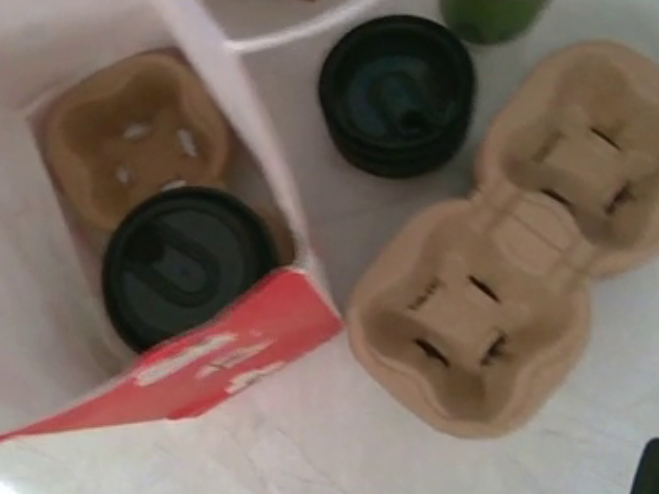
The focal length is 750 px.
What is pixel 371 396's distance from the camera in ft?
1.508

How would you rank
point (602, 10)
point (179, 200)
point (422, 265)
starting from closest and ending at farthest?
point (179, 200) → point (422, 265) → point (602, 10)

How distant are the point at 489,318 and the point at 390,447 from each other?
0.102m

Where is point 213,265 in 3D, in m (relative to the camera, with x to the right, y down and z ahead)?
(-0.055, 0.008, 0.352)

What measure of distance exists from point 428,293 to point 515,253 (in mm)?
58

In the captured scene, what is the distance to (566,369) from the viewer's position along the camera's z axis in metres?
0.372

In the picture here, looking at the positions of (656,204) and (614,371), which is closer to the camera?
(656,204)

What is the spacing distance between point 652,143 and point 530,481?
0.660 feet

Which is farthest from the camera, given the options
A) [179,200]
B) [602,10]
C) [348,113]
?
[602,10]

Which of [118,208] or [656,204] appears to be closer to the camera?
[656,204]

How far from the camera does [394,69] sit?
0.449 m

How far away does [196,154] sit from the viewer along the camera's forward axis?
48.0cm

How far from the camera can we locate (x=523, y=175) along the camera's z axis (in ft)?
1.376

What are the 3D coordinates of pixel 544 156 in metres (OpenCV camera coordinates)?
(0.119, -0.051, 0.429)

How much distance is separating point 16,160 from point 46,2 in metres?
0.098

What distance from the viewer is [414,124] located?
43.6cm

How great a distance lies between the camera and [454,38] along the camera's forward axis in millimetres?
430

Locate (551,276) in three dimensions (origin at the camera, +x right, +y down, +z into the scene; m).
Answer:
(0.109, 0.014, 0.382)

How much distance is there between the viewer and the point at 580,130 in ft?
1.409

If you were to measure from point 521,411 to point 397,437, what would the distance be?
10.6 centimetres

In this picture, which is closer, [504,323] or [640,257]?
[640,257]

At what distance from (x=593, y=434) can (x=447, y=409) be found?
12.4cm

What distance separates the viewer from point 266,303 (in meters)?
0.237
